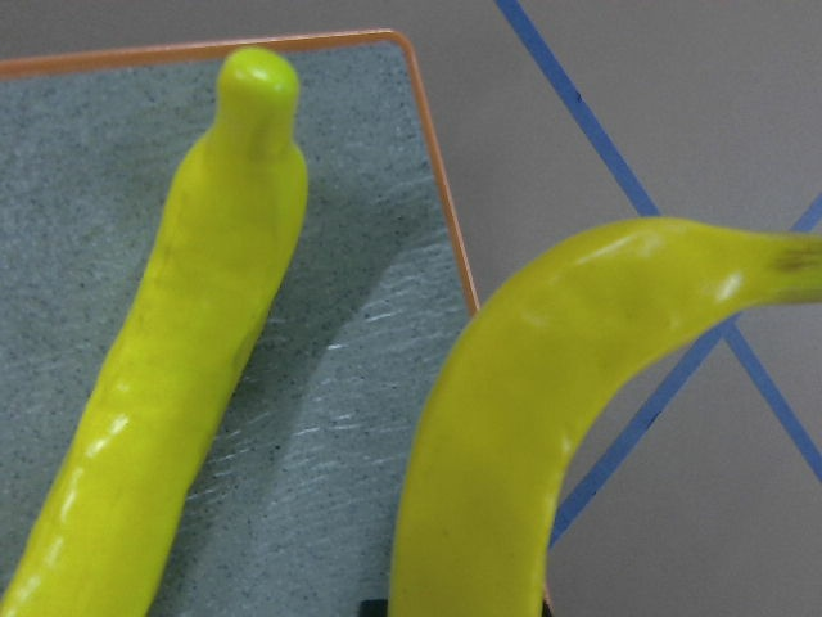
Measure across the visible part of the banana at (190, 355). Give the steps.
Actual span ~ 3.3 cm
Opposite edges: (122, 328), (239, 375)
Span in the image = sqrt((239 - 122)**2 + (375 - 328)**2) = 126 px
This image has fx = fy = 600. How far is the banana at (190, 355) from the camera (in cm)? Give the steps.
Depth = focal length * actual span / span in the image = 600 * 3.3 / 126 = 15.7 cm
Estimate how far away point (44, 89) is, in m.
0.15
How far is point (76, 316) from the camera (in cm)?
17.2
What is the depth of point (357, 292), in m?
0.19
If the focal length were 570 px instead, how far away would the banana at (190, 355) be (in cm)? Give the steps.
Depth = focal length * actual span / span in the image = 570 * 3.3 / 126 = 14.9 cm
